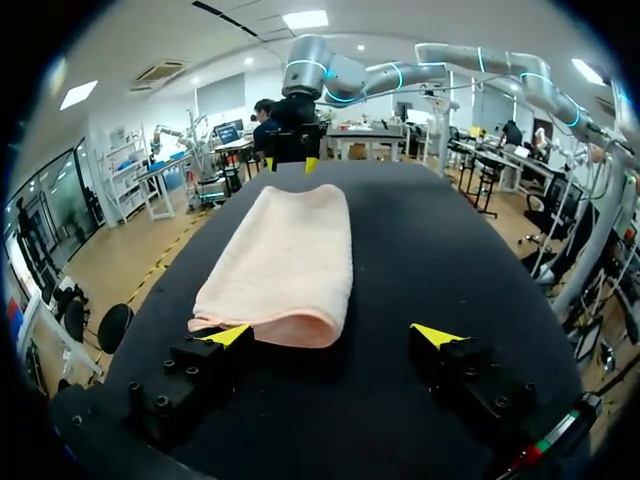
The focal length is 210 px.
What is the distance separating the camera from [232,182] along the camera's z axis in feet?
7.710

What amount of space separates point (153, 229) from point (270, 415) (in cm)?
291.4

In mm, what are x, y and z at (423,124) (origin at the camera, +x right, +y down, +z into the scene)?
(1786, -2307, 3187)

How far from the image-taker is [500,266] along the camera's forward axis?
0.921ft

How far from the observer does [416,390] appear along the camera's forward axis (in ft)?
0.509

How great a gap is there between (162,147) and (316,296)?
3.049 meters

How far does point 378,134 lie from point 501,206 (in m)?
2.253

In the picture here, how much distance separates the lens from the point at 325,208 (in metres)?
0.398

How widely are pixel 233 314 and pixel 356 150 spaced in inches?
141.78

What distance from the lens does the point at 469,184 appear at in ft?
7.988

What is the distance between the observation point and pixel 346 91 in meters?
0.396

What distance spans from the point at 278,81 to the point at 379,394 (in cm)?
502.7

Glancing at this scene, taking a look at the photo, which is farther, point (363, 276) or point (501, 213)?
point (501, 213)

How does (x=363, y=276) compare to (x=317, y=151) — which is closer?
(x=363, y=276)

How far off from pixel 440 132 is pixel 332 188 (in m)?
2.711

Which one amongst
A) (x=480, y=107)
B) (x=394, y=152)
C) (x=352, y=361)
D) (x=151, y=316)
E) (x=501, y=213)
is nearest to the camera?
(x=352, y=361)

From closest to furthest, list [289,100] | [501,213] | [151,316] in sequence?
[151,316], [289,100], [501,213]

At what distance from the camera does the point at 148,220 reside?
227.6 cm

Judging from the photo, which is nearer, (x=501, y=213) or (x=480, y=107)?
(x=501, y=213)

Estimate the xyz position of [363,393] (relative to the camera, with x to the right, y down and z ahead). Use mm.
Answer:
(33, 135, 161)

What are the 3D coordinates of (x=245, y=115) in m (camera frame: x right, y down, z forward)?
(-1.812, -2.906, 3.740)

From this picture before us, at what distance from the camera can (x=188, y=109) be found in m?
1.763

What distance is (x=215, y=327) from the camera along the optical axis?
0.199 m
